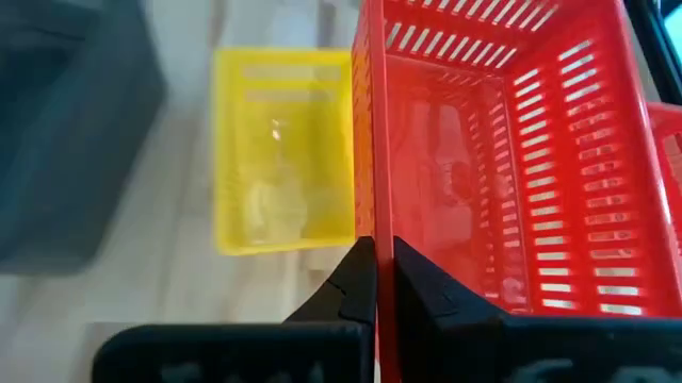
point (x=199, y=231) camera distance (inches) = 10.1
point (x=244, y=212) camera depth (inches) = 10.5
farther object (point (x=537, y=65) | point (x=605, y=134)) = point (x=537, y=65)
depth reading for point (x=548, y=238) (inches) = 7.0
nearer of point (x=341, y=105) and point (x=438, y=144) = point (x=438, y=144)
